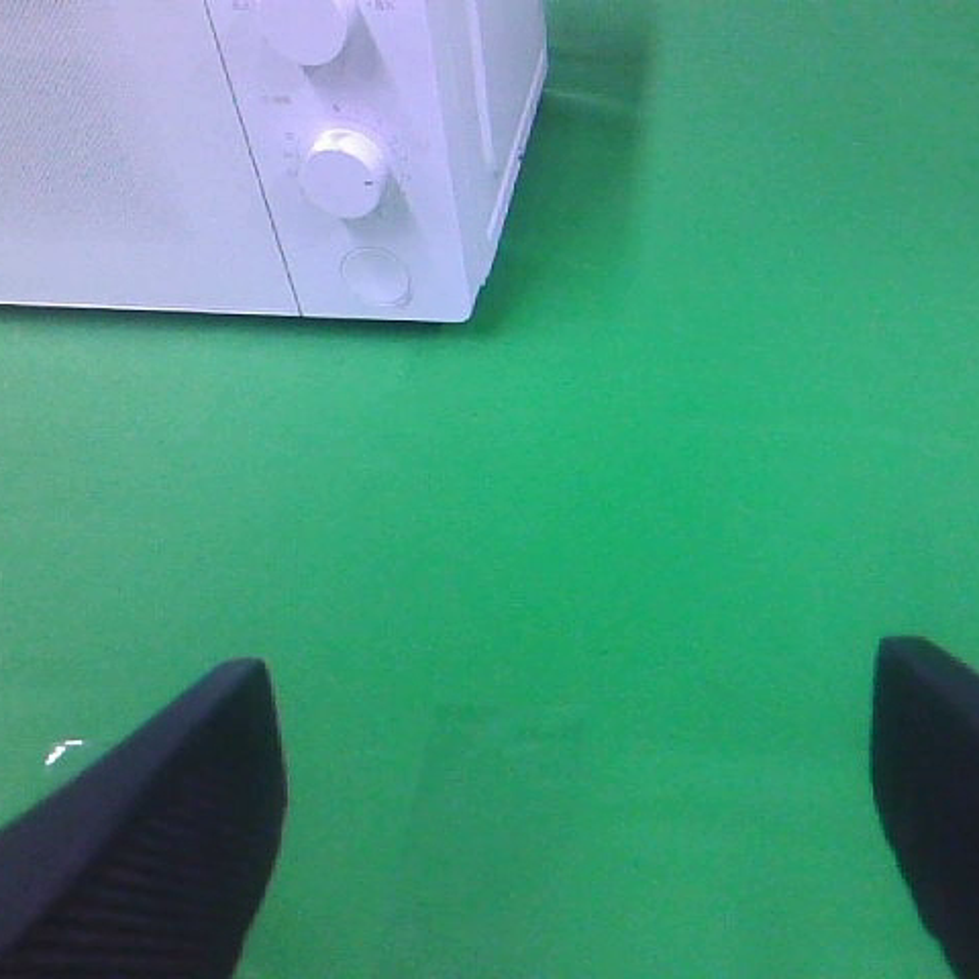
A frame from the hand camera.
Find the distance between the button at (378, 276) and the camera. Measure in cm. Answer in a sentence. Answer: It's 51.1 cm away.
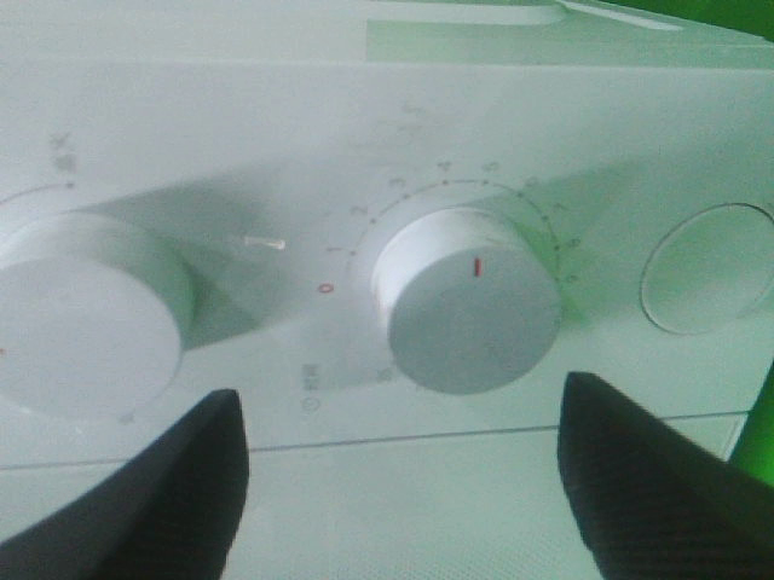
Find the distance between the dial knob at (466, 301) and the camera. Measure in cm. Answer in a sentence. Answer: It's 11.9 cm away.
